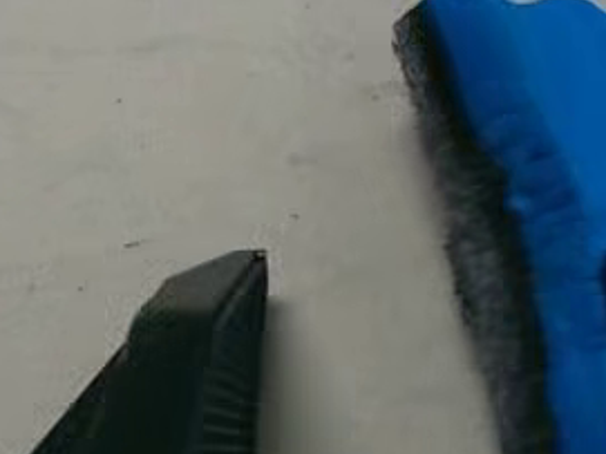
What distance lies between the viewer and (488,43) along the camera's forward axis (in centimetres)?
11.7

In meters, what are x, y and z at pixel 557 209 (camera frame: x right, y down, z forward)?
(0.031, -0.002, 0.107)

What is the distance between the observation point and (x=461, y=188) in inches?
4.60

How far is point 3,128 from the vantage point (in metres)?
0.116

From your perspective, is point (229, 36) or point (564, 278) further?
point (229, 36)

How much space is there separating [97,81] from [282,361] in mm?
47

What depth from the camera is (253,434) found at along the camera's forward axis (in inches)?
3.86

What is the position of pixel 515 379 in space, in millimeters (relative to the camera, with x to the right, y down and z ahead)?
(25, 18, 104)

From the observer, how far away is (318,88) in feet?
0.419

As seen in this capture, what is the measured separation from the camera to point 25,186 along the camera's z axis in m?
0.113

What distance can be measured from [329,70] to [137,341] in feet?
0.200

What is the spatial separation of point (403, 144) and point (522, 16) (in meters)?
0.024

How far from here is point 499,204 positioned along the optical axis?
111mm

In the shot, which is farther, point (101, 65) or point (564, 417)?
point (101, 65)

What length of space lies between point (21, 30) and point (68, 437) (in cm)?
7.0

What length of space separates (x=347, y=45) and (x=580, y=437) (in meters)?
0.066

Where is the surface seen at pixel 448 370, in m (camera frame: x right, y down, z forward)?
(0.018, 0.018, 0.110)

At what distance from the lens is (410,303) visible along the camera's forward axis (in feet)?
0.373

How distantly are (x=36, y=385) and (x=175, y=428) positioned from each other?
0.128 feet

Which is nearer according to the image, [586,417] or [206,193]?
[586,417]

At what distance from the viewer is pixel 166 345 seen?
8.0 cm
